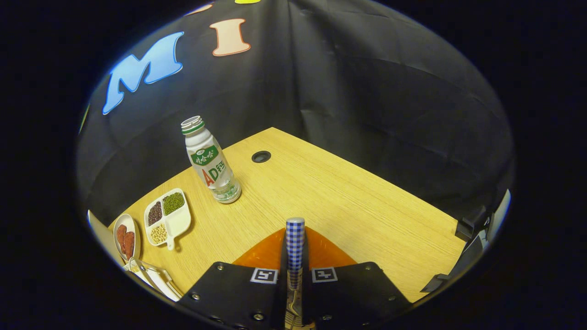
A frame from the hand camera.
How much distance separates the camera from the wooden table at <366, 201>? A rough figure will do. Tell me briefly.
It's 25 centimeters away.

What's the distance to the spoon at <296, 243> from the camera position? A rough figure will do. Tell me briefly.
Around 10 centimeters.

Q: distance between the orange plate at <268, 254> and the uncapped plastic drink bottle at <212, 161>? A rough figure will do. Tell me briefly.
~18 centimeters

Work out how far the spoon at <296, 243> is from the wooden table at <366, 201>. A rough figure will do. Tell me briefly.
roughly 21 centimeters

camera to point <191, 220> distance pls
A rough figure will do. Tell me briefly.
24 centimeters, roughly.

